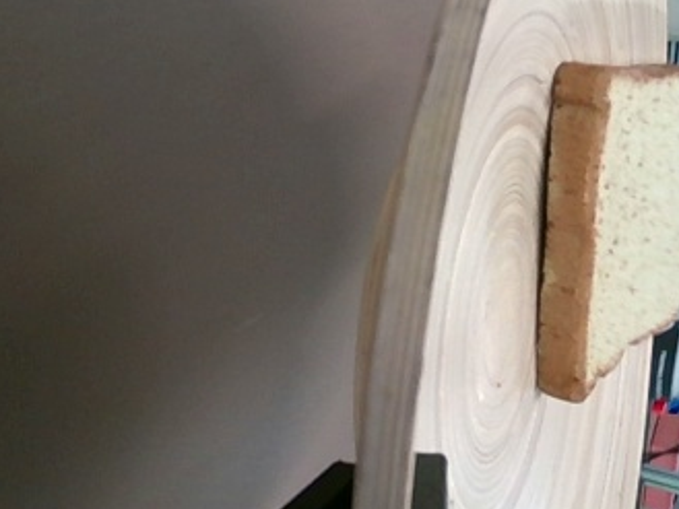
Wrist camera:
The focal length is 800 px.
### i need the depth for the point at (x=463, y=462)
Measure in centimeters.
20.1 cm.

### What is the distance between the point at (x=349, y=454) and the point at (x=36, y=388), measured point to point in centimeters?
27.5 cm.

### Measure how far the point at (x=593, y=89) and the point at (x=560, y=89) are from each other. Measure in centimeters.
1.0 cm.

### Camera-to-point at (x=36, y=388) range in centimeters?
29.4 cm.

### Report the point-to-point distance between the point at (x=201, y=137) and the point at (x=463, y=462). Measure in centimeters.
20.0 cm.

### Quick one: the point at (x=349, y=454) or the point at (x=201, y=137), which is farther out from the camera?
The point at (x=349, y=454).

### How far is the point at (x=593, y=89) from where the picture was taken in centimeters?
21.2 cm.

